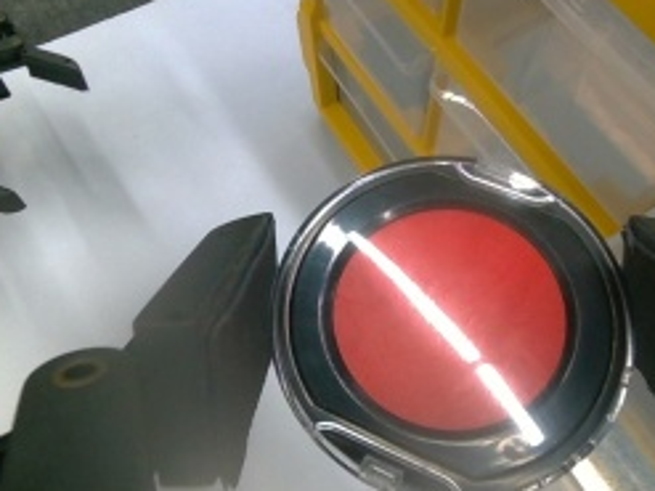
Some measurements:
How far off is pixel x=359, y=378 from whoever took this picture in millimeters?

about 84 mm

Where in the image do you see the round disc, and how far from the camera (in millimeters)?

x=452, y=330, 83 mm

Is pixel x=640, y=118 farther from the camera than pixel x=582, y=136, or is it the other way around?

pixel x=582, y=136

